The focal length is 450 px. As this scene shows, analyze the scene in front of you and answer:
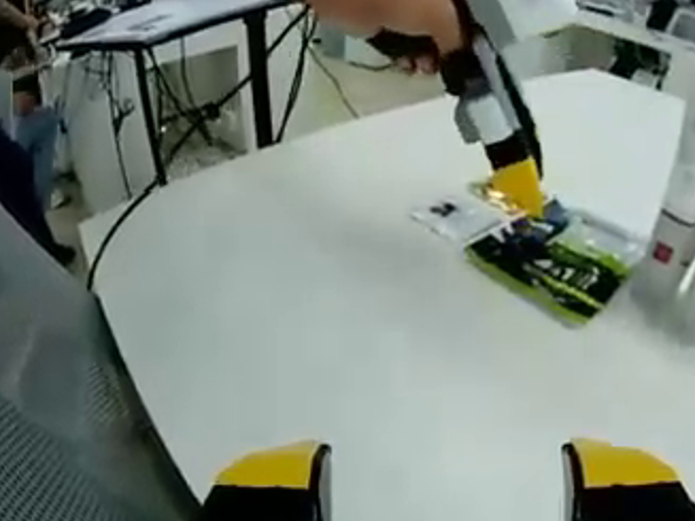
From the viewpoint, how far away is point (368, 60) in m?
3.634

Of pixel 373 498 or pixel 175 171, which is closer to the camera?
pixel 373 498

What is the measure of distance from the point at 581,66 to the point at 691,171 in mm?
3185

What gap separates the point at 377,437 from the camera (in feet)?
0.774

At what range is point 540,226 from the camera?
38.7 centimetres

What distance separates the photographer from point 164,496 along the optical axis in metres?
0.215

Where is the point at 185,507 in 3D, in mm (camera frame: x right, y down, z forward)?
(-96, 133, 211)

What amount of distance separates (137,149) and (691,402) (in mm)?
1767

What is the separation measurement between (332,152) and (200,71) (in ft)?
6.389

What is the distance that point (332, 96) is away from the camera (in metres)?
3.020

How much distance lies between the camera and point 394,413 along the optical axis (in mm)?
248

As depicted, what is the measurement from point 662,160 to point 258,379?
1.963 ft

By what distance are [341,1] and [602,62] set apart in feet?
11.825

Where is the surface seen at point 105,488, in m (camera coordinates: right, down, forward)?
(-0.145, 0.125, 0.205)

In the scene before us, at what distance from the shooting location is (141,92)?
138.4 centimetres

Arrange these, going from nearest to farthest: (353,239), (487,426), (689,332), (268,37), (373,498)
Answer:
(373,498)
(487,426)
(689,332)
(353,239)
(268,37)

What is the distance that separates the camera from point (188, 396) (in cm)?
26.3

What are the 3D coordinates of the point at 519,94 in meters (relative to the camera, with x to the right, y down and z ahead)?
(0.121, -0.122, 0.294)

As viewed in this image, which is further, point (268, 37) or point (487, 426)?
point (268, 37)

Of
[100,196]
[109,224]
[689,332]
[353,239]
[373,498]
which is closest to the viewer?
[373,498]

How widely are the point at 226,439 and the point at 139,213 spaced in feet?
0.957

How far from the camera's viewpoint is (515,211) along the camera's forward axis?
409 millimetres

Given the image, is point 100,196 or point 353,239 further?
point 100,196
